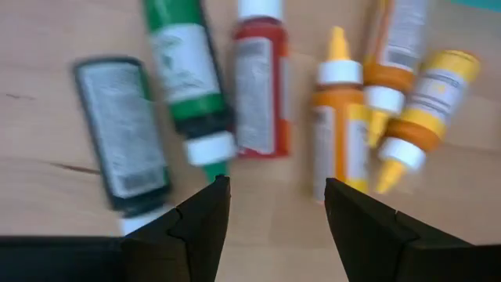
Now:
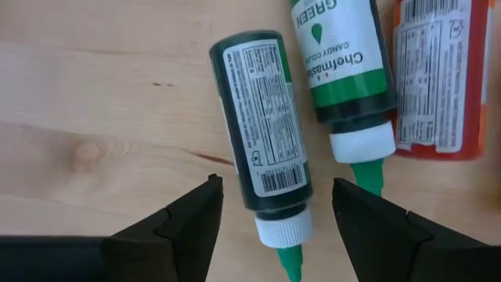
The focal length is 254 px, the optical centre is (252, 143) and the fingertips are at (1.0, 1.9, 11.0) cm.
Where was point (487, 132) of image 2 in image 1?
[295, 141]
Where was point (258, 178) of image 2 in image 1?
[119, 181]
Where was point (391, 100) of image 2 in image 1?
[227, 115]
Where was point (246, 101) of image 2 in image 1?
[106, 114]
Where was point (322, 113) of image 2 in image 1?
[177, 125]
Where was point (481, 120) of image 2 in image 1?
[287, 131]
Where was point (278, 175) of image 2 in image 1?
[137, 177]
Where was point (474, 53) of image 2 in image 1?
[275, 85]
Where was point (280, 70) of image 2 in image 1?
[136, 90]
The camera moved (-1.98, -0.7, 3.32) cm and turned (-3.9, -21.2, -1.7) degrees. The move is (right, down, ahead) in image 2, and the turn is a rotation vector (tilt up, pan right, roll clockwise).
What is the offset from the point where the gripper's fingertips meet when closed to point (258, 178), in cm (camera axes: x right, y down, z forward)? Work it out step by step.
Same point in image 1: (119, 181)
Lens distortion: small
With the camera's turn undone = (119, 181) rotated by (3.9, 21.2, 1.7) degrees = (223, 158)
Parallax in x = 223 - 258 = -35 px
Pixels from centre = 223 - 252 = -29 px
Depth = (focal length * move right - pixels from centre * move ahead) / parallax = (254 * (-1.98) - (-29) * 3.32) / (-35) = (-502.92 - (-96.28)) / (-35) = -406.64 / (-35) = 11.6 cm
Right of the camera = (x - centre x) * depth / focal length = (258 - 252) * 11.6 / 254 = 0.3 cm
Down from the camera = (y - centre y) * depth / focal length = (178 - 143) * 11.6 / 254 = 1.6 cm
Offset = (right, down, depth) - fingertips = (0.3, 1.6, 11.6) - (1.0, 1.9, 11.0) = (-0.7, -0.3, 0.6) cm
If I closed now, would that point be between the fingertips? maybe
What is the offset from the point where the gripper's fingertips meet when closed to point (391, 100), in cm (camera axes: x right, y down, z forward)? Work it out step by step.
Same point in image 1: (227, 115)
Lens distortion: small
With the camera's turn undone = (227, 115) rotated by (3.9, 21.2, 1.7) degrees = (324, 97)
Parallax in x = 324 - 391 = -67 px
Pixels from centre = 324 - 252 = 72 px
Depth = (focal length * move right - pixels from centre * move ahead) / parallax = (254 * (-1.98) - 72 * 3.32) / (-67) = (-502.92 - 239.04) / (-67) = -741.96 / (-67) = 11.1 cm
Right of the camera = (x - centre x) * depth / focal length = (391 - 252) * 11.1 / 254 = 6.1 cm
Down from the camera = (y - centre y) * depth / focal length = (100 - 143) * 11.1 / 254 = -1.9 cm
Offset = (right, down, depth) - fingertips = (6.1, -1.9, 11.1) - (1.0, 1.9, 11.0) = (5.1, -3.8, 0.1) cm
If I closed now, would that point be between the fingertips? no
